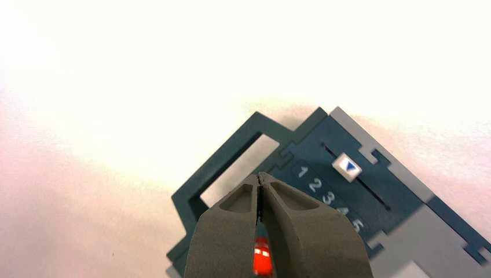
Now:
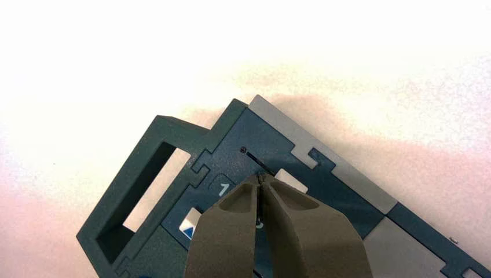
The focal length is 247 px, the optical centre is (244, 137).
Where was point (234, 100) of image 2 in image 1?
[319, 108]
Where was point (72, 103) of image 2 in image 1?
[154, 95]
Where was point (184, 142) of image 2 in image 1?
[276, 134]
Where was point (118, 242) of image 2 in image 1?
[200, 207]
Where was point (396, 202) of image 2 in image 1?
[434, 195]
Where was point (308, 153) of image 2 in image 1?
[371, 153]
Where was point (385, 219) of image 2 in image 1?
[424, 205]
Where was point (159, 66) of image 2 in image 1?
[236, 76]
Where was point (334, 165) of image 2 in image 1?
[390, 163]
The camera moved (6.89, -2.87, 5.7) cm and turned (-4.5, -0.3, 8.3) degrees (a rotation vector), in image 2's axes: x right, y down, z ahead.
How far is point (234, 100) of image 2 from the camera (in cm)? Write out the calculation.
In image 1: (319, 108)
Lens distortion: small
Without the rotation = (319, 108) rotated by (4.5, 0.3, -8.3) degrees = (315, 77)
Disparity in x = 315 − 234 = 81 px
Pixels from centre = 315 − 244 = 71 px
Depth = (focal length × move right − pixels from centre × move ahead) ÷ disparity = (247 × 6.89 − 71 × 5.7) ÷ 81 = (1701.83 − 404.7) ÷ 81 = 1297.13 ÷ 81 = 16.0 cm
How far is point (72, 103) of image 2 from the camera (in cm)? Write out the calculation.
In image 1: (154, 95)
Lens distortion: small
Without the rotation = (154, 95) rotated by (4.5, 0.3, -8.3) degrees = (148, 89)
Disparity in x = 148 − 72 = 76 px
Pixels from centre = 148 − 244 = -96 px
Depth = (focal length × move right − pixels from centre × move ahead) ÷ disparity = (247 × 6.89 − (-96) × 5.7) ÷ 76 = (1701.83 − (-547.2)) ÷ 76 = 2249.03 ÷ 76 = 29.6 cm
